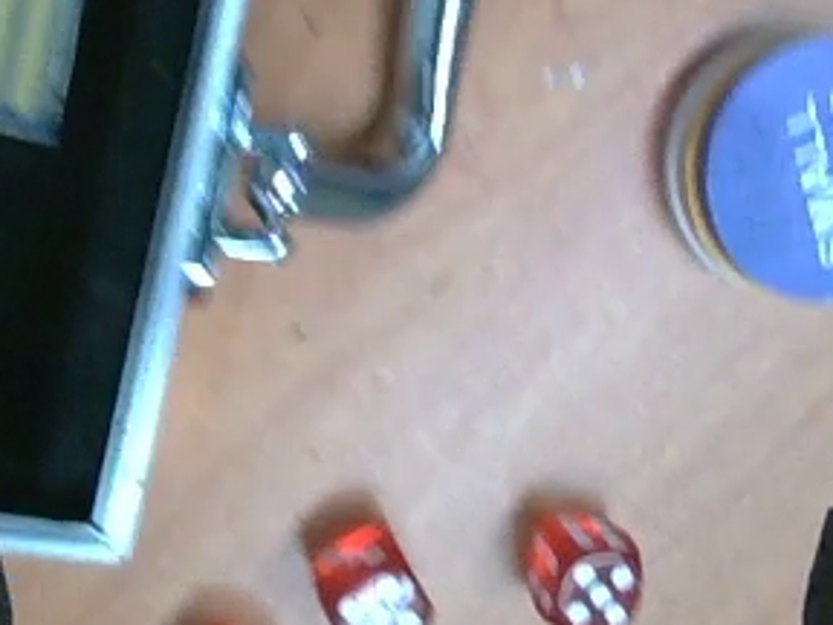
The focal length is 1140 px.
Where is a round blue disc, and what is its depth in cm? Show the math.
Position in the image: (825, 143)
Opposite edges: (822, 36), (822, 299)
Size in pixels = 299 - 36 = 263 px
True size ≈ 4.6 cm
Depth = focal length * true size / size in pixels = 1140 * 4.6 / 263 = 19.9 cm
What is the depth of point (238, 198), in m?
0.164
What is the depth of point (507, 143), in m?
0.197
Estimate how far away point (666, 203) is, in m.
0.205
